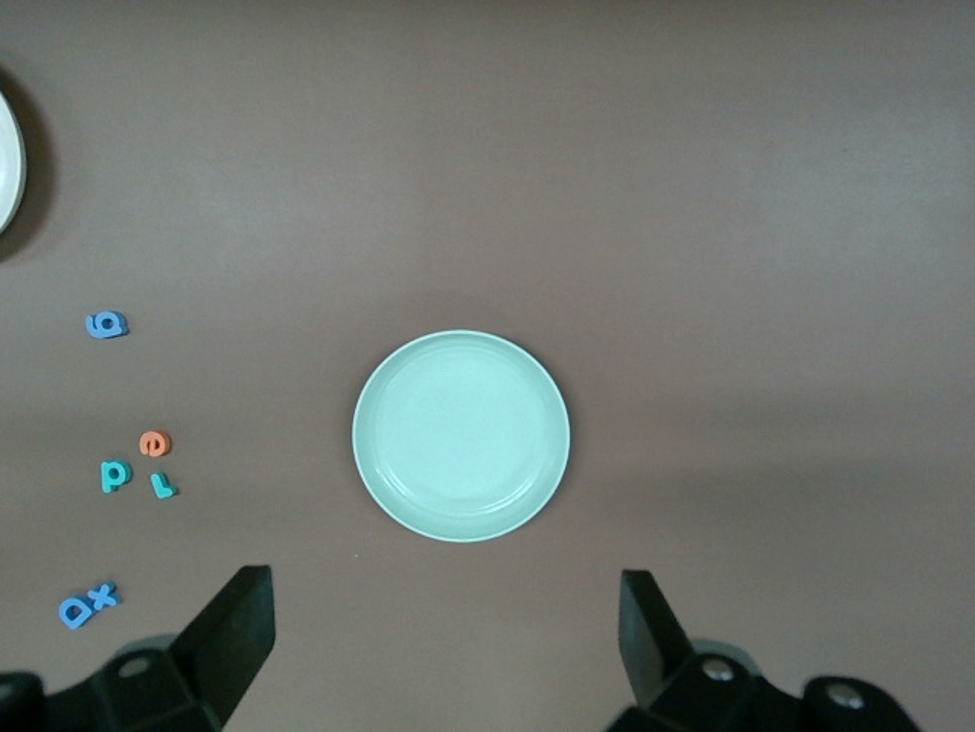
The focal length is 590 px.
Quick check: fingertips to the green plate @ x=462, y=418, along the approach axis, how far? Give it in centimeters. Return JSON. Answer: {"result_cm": 39.1}
